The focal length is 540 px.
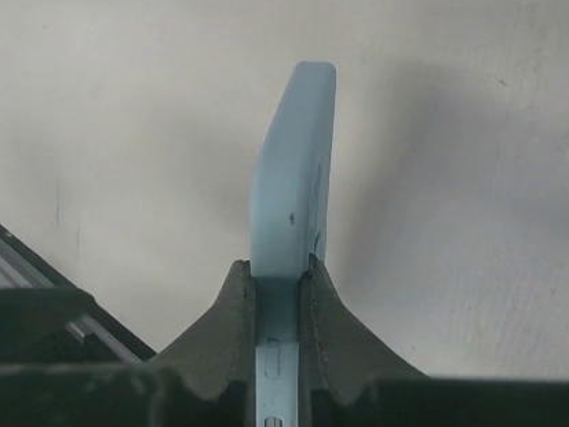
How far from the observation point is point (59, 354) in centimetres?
48.5

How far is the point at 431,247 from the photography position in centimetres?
23.1

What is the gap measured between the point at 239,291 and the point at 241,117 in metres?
0.20

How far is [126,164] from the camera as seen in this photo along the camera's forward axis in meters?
0.40

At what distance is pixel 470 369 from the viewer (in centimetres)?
22.6

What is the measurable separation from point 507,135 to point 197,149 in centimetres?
19.2

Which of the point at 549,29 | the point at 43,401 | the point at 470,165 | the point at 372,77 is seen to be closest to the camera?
the point at 43,401

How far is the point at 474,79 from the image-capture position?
21.0 centimetres

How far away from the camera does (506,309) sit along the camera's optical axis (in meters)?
0.21

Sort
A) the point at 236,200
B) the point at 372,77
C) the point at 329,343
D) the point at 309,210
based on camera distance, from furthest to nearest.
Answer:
the point at 236,200, the point at 372,77, the point at 309,210, the point at 329,343

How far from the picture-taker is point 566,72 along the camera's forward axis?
18.7 cm

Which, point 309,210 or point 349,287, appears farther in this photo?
point 349,287

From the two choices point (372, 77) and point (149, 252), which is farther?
point (149, 252)

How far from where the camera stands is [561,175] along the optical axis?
0.631ft

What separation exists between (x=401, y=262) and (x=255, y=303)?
14.0 cm

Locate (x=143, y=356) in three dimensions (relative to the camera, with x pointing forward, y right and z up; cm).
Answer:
(41.2, -10.8, -10.9)

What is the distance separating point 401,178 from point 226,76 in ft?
0.42

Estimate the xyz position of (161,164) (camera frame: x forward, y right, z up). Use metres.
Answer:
(0.366, -0.083, 0.033)

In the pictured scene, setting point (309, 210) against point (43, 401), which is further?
point (309, 210)

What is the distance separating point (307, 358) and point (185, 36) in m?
0.29

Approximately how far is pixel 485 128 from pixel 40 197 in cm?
43.8

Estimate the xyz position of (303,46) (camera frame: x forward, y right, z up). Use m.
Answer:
(0.268, 0.010, 0.084)

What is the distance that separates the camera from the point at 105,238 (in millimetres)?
432
